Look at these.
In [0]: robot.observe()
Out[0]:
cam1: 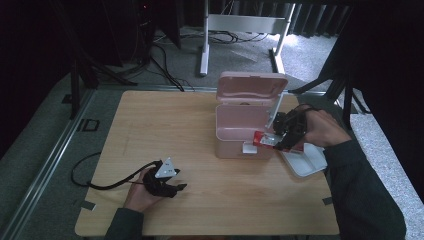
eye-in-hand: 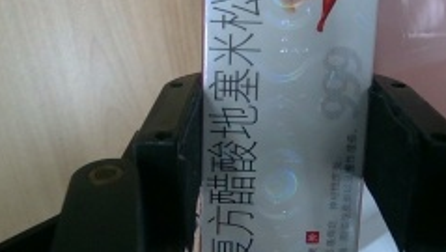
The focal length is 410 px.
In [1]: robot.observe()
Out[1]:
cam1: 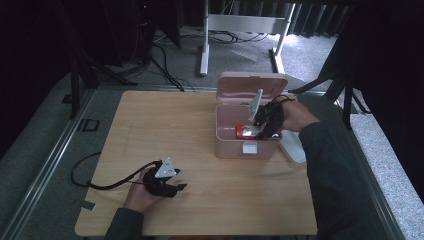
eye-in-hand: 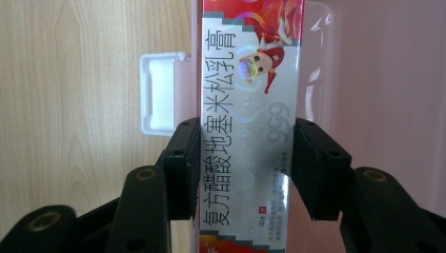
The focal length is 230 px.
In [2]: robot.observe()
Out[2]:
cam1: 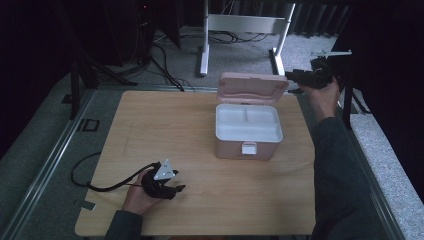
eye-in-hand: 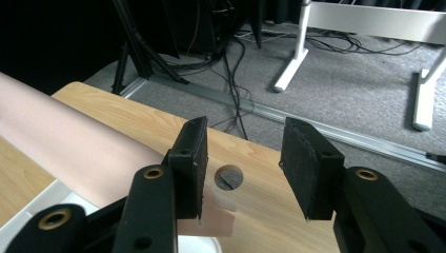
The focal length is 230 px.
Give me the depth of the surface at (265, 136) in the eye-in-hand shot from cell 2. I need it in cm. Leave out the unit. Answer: 117.6
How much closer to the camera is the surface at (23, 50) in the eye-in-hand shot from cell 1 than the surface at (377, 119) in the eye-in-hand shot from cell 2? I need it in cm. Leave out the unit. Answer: 90.5
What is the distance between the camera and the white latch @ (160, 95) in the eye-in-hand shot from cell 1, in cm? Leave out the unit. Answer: 12.6
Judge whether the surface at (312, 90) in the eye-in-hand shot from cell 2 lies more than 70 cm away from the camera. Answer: Yes.
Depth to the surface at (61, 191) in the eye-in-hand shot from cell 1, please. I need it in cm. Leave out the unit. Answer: 23.1
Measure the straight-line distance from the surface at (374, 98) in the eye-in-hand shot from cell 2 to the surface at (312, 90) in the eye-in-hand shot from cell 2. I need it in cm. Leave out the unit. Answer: 32.3
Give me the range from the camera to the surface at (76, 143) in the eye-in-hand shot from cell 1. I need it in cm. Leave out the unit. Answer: 22.8
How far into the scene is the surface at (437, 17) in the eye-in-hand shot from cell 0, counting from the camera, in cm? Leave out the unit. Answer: 26.6
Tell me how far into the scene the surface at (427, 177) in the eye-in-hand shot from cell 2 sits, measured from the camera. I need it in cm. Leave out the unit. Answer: 89.6
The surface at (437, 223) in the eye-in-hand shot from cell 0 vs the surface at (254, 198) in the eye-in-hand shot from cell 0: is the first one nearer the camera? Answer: Yes.
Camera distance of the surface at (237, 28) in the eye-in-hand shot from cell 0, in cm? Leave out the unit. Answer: 9.1
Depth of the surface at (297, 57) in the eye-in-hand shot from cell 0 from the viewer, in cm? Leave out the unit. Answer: 9.1
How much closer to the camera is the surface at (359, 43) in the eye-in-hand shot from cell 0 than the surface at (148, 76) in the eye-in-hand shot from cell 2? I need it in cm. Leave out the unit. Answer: 148.0
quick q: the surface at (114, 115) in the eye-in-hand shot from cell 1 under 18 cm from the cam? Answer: No.
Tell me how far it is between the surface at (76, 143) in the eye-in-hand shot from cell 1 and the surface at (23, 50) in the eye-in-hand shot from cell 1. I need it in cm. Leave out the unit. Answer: 9.9
